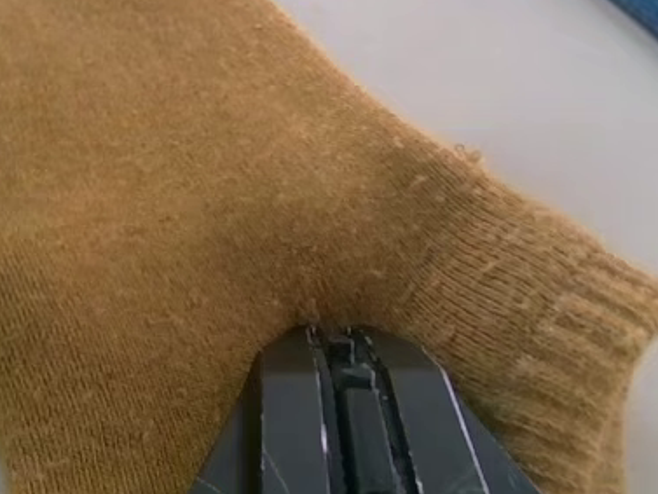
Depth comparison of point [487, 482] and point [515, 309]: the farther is point [515, 309].
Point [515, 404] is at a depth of 87 mm.
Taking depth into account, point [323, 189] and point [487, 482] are 50 mm apart.
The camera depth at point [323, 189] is 101 mm.
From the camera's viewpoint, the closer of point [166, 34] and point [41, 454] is point [41, 454].
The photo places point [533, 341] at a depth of 89 mm.
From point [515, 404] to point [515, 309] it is 12 mm.
